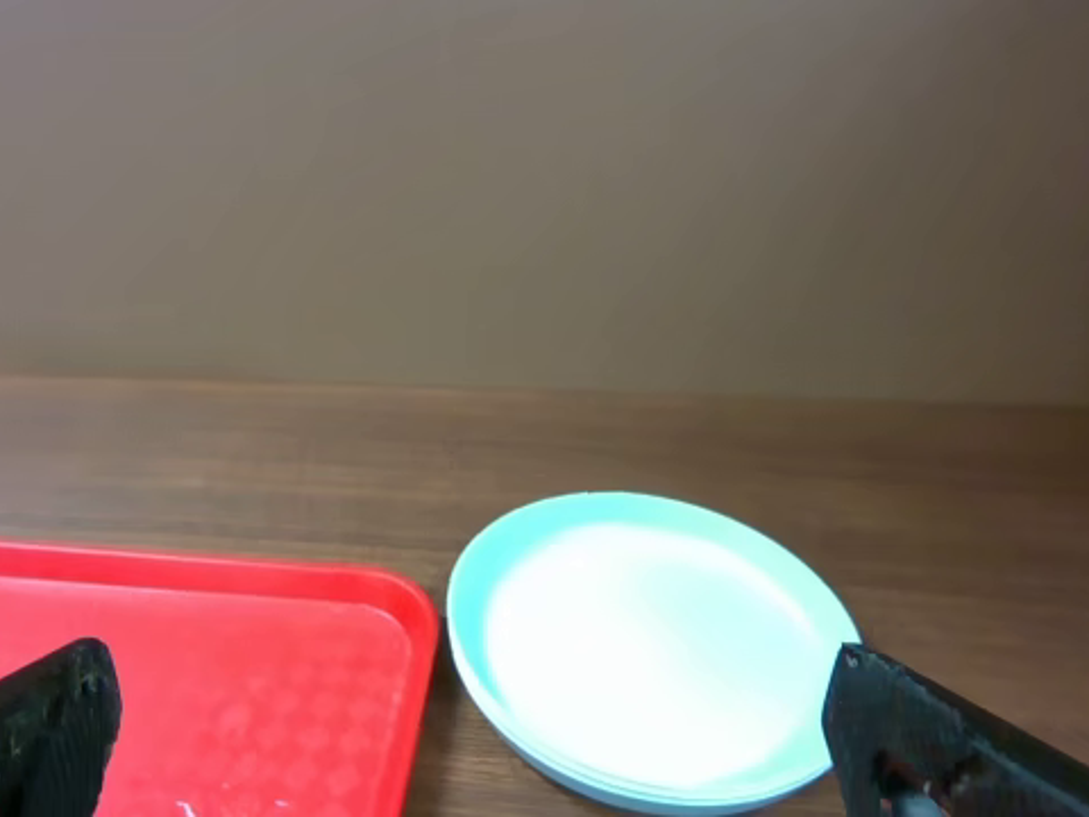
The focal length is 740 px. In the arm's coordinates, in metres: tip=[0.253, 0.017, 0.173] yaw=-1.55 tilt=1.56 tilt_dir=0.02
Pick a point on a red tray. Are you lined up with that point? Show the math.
Red tray: at (275, 650)
Where the gripper would land if lowered vertically: below the image
Gap right in the image: about -0.097 m
Gap up in the image: about 0.200 m
Image right, in the arm's axes = (cos(yaw), sin(yaw)) = (cos(-1.55), sin(-1.55)) = (0.021, -1.000)
Image up, in the arm's axes = (-sin(yaw), cos(yaw)) = (1.000, 0.021)
Move = gap right * image right + gap up * image up = -0.097 * (0.021, -1.000) + 0.200 * (1.000, 0.021) = (0.198, 0.101) m
Target = tip + move = (0.253, 0.017) + (0.198, 0.101) = (0.451, 0.118) m
Length of the move = sqrt(0.198^2 + 0.101^2) = 0.222 m
Lined up (within 0.02 m)? 0.222 >= 0.02, so no
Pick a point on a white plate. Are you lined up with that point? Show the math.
White plate: at (647, 632)
Where the gripper would land if lowered vertically: below the image
Gap right in the image: about 0.084 m
Gap up in the image: about 0.206 m
Image right, in the arm's axes = (cos(yaw), sin(yaw)) = (cos(-1.55), sin(-1.55)) = (0.021, -1.000)
Image up, in the arm's axes = (-sin(yaw), cos(yaw)) = (1.000, 0.021)
Move = gap right * image right + gap up * image up = 0.084 * (0.021, -1.000) + 0.206 * (1.000, 0.021) = (0.208, -0.080) m
Target = tip + move = (0.253, 0.017) + (0.208, -0.080) = (0.461, -0.063) m
Length of the move = sqrt(0.208^2 + (-0.080)^2) = 0.223 m
Lined up (within 0.02 m)? 0.223 >= 0.02, so no
